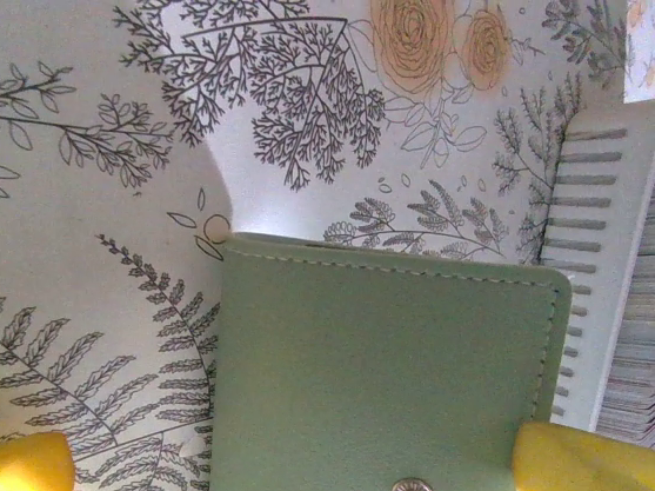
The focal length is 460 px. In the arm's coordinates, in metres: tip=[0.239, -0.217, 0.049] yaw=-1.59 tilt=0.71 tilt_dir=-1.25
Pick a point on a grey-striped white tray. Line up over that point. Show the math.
Grey-striped white tray: at (597, 236)
Going straight down, the gripper lands at: (248, 421)
Error right in the picture ~ 0.178 m
Error up in the picture ~ 0.027 m
Picture right, in the arm's axes = (cos(yaw), sin(yaw)) = (cos(-1.59), sin(-1.59)) = (-0.019, -1.000)
Picture up, in the arm's axes = (-sin(yaw), cos(yaw)) = (1.000, -0.019)
Move = error right * picture right + error up * picture up = 0.178 * (-0.019, -1.000) + 0.027 * (1.000, -0.019) = (0.024, -0.179) m
Goal = tip + move = (0.239, -0.217) + (0.024, -0.179) = (0.263, -0.396) m
Length of the move = sqrt(0.024**2 + (-0.179)**2) = 0.181 m
Lined up already (within 0.02 m)? 0.181 >= 0.02, so no
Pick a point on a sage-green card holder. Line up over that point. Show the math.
Sage-green card holder: at (373, 387)
Going straight down, the gripper lands at: (248, 421)
Error right in the picture ~ 0.018 m
Error up in the picture ~ 0.010 m
Picture right, in the arm's axes = (cos(yaw), sin(yaw)) = (cos(-1.59), sin(-1.59)) = (-0.019, -1.000)
Picture up, in the arm's axes = (-sin(yaw), cos(yaw)) = (1.000, -0.019)
Move = error right * picture right + error up * picture up = 0.018 * (-0.019, -1.000) + 0.010 * (1.000, -0.019) = (0.010, -0.018) m
Goal = tip + move = (0.239, -0.217) + (0.010, -0.018) = (0.249, -0.235) m
Length of the move = sqrt(0.010**2 + (-0.018)**2) = 0.021 m
Lined up already (within 0.02 m)? 0.021 >= 0.02, so no
